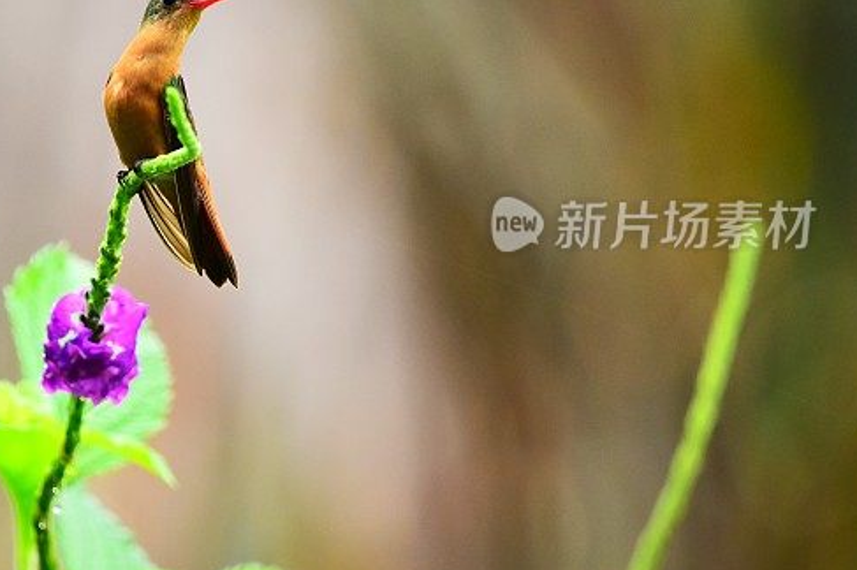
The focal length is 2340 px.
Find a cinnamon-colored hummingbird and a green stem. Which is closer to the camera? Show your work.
Cinnamon-colored hummingbird: at (157, 131), depth: about 67.9 cm
Green stem: at (76, 405), depth: about 60.2 cm
Depths: 60.2 < 67.9
Closer to the camera: green stem
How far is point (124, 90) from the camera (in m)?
0.679
